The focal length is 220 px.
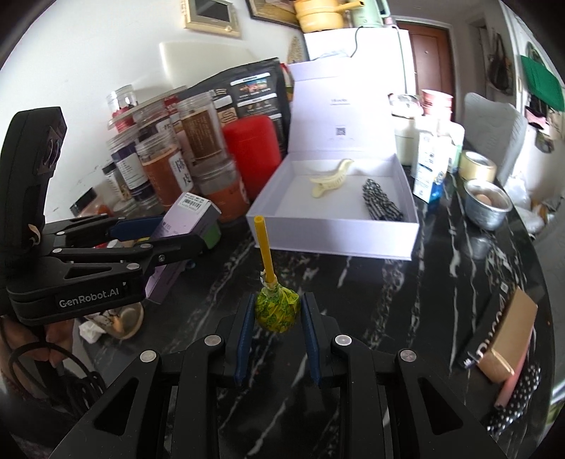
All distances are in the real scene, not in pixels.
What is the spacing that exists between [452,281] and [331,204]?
23.0cm

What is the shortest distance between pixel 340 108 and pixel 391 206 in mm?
256

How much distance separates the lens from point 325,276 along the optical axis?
26.0 cm

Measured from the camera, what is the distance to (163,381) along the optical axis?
0.057m

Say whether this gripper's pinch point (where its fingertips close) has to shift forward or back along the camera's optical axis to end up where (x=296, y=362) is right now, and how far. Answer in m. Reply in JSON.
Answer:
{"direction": "forward", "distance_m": 0.061}

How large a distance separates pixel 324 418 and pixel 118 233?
9.45 inches

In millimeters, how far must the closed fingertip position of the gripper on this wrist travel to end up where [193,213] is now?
93

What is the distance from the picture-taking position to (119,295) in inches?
3.28

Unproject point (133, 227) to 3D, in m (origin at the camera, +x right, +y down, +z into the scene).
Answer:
(-0.125, -0.011, 0.158)

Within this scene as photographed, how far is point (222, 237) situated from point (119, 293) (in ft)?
0.912

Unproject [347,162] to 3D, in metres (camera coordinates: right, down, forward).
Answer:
(0.136, -0.152, 0.390)

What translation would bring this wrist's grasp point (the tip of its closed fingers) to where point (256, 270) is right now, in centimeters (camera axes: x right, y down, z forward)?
(-3.0, 0.4, 16.2)

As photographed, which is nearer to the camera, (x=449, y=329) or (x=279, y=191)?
(x=449, y=329)

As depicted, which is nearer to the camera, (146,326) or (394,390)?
(394,390)

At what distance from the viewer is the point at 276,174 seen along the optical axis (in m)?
0.373

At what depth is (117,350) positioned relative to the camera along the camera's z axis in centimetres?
22.4

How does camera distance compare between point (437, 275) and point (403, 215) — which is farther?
point (403, 215)

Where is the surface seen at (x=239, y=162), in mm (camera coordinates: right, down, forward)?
(-67, -138, 362)

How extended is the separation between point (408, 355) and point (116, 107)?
0.497 metres

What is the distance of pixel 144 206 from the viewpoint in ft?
1.003

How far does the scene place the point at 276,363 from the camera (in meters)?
0.194

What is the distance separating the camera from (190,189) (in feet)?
0.979

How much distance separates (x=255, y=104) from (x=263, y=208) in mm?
256

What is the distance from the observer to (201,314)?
25.5 cm

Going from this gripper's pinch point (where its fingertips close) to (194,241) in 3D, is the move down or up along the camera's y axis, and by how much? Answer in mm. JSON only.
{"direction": "up", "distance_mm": 36}

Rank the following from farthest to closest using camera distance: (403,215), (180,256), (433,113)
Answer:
(433,113), (403,215), (180,256)

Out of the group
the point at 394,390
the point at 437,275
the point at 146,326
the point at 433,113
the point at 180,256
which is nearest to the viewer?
the point at 394,390
